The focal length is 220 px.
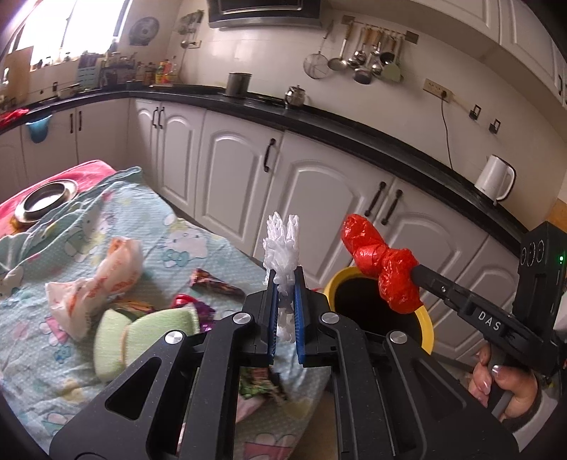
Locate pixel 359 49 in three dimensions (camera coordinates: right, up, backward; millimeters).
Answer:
(421, 967, -851)

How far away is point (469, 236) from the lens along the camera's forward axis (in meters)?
0.524

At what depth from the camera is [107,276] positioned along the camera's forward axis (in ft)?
0.645

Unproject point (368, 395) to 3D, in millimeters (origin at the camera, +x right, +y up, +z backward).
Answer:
(22, -43, -40)

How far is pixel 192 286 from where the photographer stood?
27.9 centimetres

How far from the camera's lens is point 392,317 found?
1.555ft

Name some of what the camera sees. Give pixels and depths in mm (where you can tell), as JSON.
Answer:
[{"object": "patterned cloth", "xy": [43, 361]}, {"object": "steel plate", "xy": [46, 200]}, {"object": "orange-printed white bag", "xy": [106, 280], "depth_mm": 195}, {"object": "red bag", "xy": [383, 262], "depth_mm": 202}, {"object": "white foam net", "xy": [282, 244]}, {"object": "yellow-rimmed bin", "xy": [424, 315], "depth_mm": 401}]

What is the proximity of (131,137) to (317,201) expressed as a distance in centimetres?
137.6

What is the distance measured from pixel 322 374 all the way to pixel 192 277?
21.7 cm

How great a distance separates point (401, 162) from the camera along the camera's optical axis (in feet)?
1.794

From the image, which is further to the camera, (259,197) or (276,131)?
(259,197)

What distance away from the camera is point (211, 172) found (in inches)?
37.24

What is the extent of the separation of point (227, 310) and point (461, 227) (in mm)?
707

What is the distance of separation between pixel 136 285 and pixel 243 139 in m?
0.693

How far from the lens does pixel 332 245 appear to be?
0.799 meters

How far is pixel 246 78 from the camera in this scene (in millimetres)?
1019

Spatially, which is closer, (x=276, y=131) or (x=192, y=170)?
(x=276, y=131)
